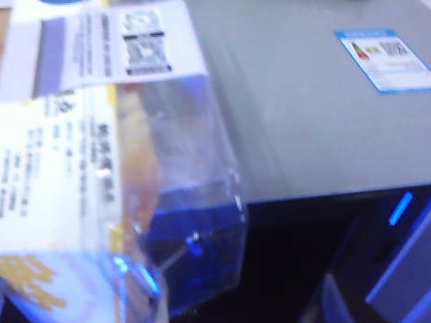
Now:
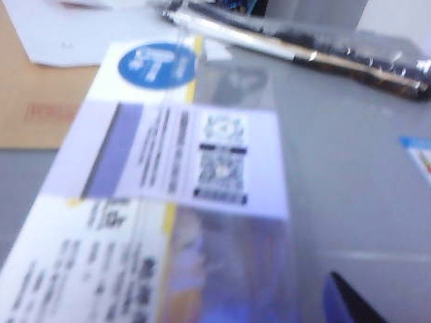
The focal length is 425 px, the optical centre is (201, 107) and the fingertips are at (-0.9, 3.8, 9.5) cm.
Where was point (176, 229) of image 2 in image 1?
[119, 100]
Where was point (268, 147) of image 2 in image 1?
[181, 26]
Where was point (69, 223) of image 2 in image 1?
[28, 117]
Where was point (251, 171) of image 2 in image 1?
[170, 47]
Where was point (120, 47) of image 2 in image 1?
out of view
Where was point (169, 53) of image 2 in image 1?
out of view
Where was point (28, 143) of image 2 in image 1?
out of view
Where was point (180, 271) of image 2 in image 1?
[130, 126]
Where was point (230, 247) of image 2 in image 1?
[166, 103]
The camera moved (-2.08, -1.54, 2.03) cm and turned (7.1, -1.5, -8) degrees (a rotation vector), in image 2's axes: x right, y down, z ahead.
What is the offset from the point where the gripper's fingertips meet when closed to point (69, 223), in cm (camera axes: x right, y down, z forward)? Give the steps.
Same point in image 1: (28, 117)
Lens distortion: small
Corrected for the turn = (28, 117) rotated by (-7.1, 1.5, 8) degrees = (36, 146)
Disparity in y = 146 - 223 = -77 px
Pixels from centre = 146 - 107 = 39 px
Depth = (focal length × move down - pixels from centre × move ahead) / disparity = (425 × (-1.54) - 39 × 2.03) / (-77) = (-654.5 - 79.17) / (-77) = -733.67 / (-77) = 9.5 cm
Right of the camera = (x - centre x) × depth / focal length = (69 - 201) × 9.5 / 425 = -3.0 cm
Down from the camera = (y - centre y) × depth / focal length = (223 - 107) × 9.5 / 425 = 2.6 cm
From the fingertips = (right, down, depth) - fingertips = (-3.0, 2.6, 9.5) - (-0.9, 3.8, 9.5) = (-2.1, -1.2, 0.0) cm
If I closed now, would that point be between the fingertips? maybe
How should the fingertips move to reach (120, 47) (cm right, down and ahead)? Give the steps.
Same point in image 1: out of view, so can't triangulate
Estimated depth ≈ 15.7 cm
Right of the camera = (x - centre x) × depth / focal length = (120 - 201) × 15.7 / 425 = -3.0 cm
Down from the camera = (y - centre y) × depth / focal length = (47 - 107) × 15.7 / 425 = -2.2 cm
From the fingertips = (right, down, depth) - fingertips = (-3.0, -2.2, 15.7) - (-0.9, 3.8, 9.5) = (-2.1, -6.0, 6.2) cm
If I closed now, would that point be between the fingertips? no
